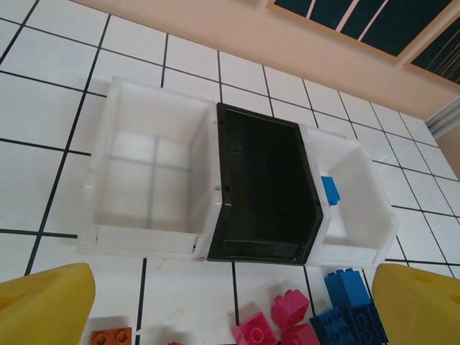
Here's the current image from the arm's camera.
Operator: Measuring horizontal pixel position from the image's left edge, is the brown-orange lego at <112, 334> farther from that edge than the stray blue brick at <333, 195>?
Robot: No
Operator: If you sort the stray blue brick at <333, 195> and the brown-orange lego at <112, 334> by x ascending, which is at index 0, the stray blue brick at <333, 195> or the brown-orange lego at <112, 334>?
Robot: The brown-orange lego
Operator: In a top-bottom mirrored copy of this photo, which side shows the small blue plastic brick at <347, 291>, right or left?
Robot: Right
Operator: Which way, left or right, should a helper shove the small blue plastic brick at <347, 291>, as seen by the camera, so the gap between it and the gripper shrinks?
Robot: Left
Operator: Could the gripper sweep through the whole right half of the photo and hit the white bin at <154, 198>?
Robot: No
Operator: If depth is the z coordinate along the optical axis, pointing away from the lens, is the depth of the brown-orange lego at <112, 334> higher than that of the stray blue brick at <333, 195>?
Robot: No
